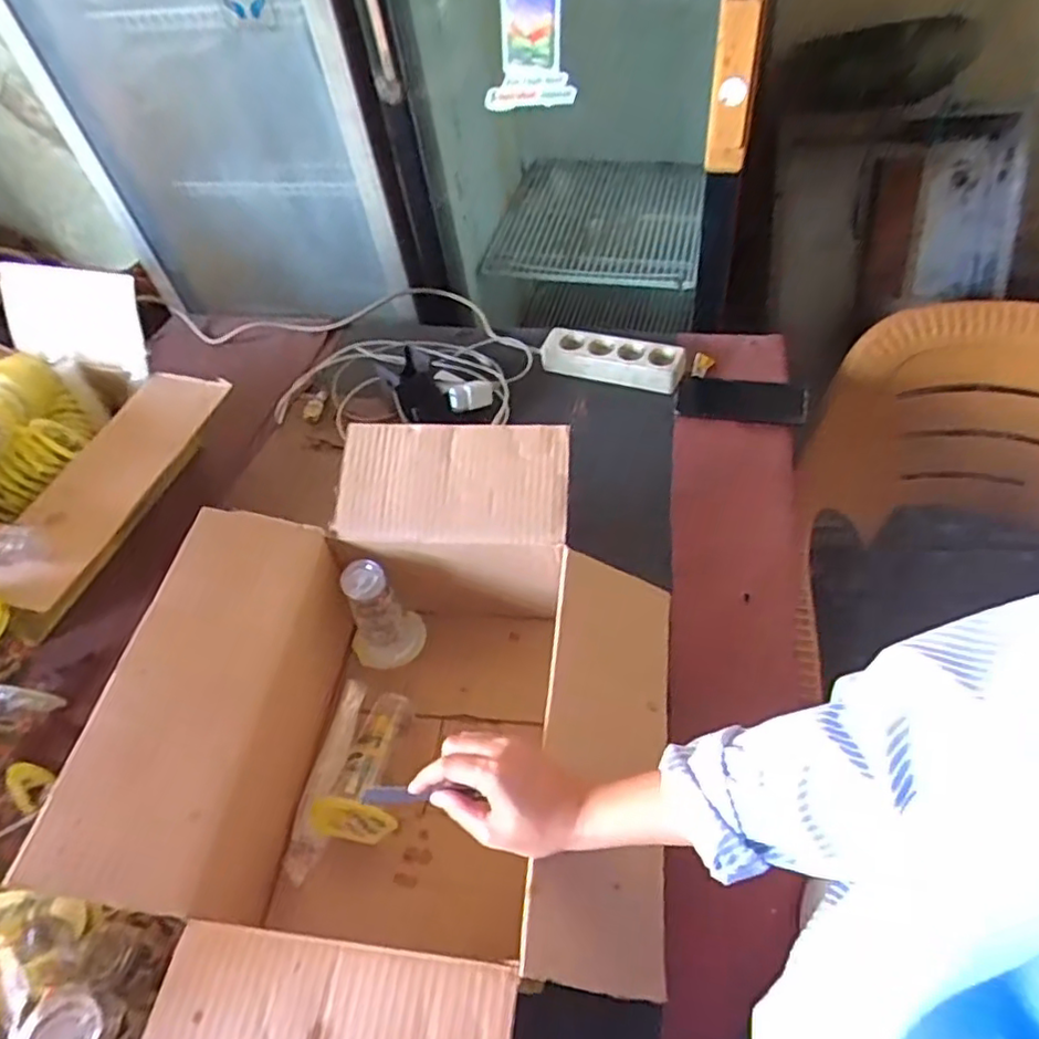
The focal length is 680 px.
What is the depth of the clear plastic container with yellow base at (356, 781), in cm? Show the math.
Opposite edges: (382, 694), (365, 844)
Actual size: about 13.7 cm
Size in pixels = sqrt((382 - 365)^2 + (844 - 694)^2) = 151 px
Distance from the camera = focal length * actual size / size in pixels = 680 * 13.7 / 151 = 61.7 cm
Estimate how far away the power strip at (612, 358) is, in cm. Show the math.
Opposite edges: (540, 348), (685, 372)
Actual size: about 21.0 cm
Size in pixels = sqrt((685 - 540)^2 + (372 - 348)^2) = 147 px
Distance from the camera = focal length * actual size / size in pixels = 680 * 21.0 / 147 = 97.1 cm
